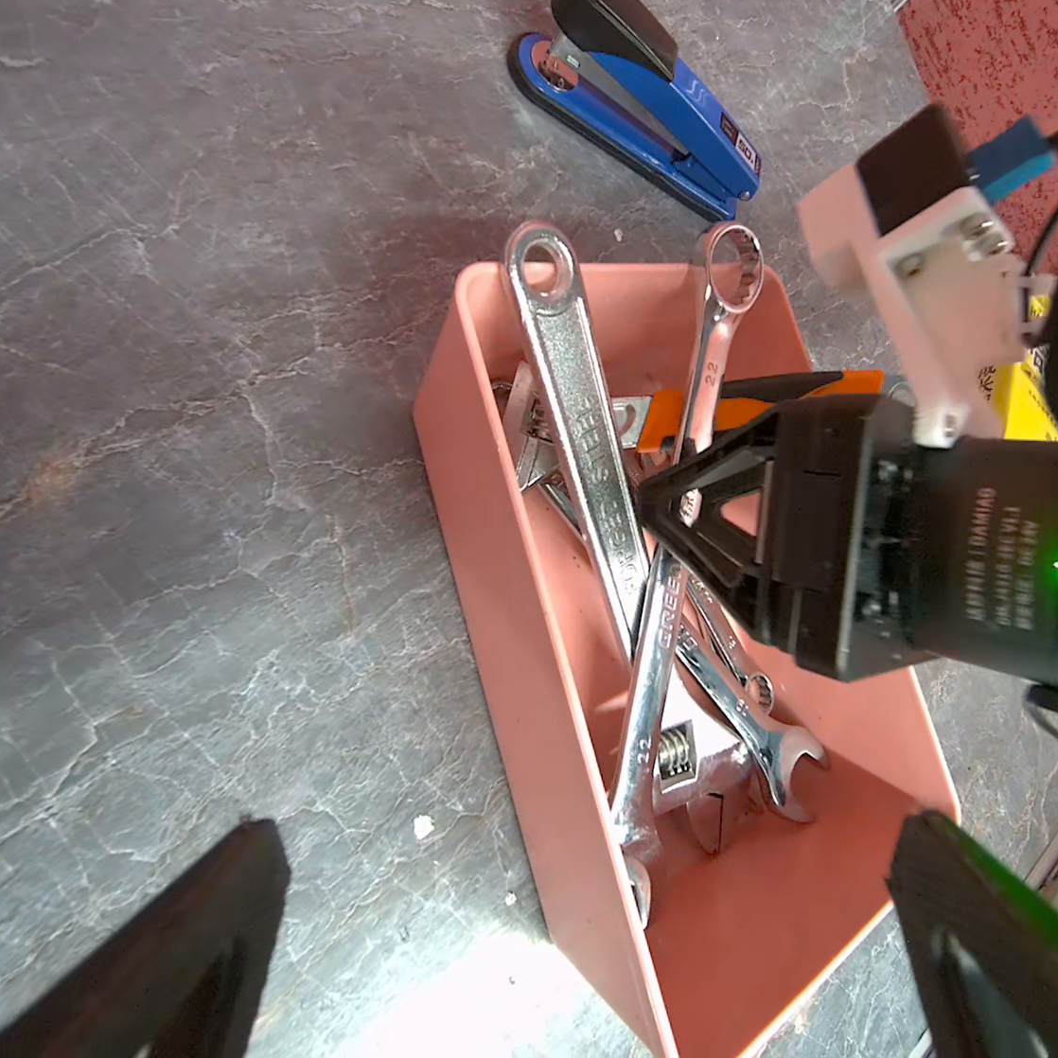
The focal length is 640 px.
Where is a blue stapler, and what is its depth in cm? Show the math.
Position in the image: (607, 74)
Endpoints: (553, 18), (737, 202)
Span in pixels = √((737 − 553)² + (202 − 18)²) = 260 px
Physical span ≈ 14.2 cm
Distance from the camera = focal length × physical span / span in pixels = 640 × 14.2 / 260 = 35.0 cm
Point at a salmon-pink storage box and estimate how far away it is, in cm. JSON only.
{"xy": [764, 909], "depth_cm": 23.6}
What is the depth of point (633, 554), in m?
0.24
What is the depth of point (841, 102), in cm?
52.7
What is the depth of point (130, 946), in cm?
7.0
